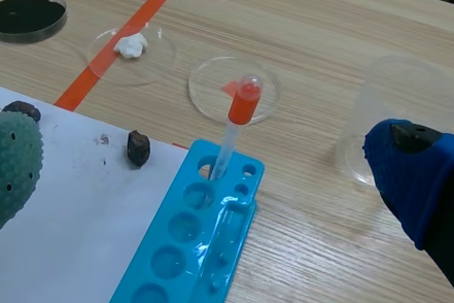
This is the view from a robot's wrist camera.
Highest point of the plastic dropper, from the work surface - 0.158 m
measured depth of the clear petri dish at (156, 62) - 0.420 m
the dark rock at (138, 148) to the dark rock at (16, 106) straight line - 0.116 m
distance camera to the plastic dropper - 0.194 m
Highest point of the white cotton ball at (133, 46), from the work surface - 0.015 m
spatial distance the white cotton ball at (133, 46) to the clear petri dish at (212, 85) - 0.090 m
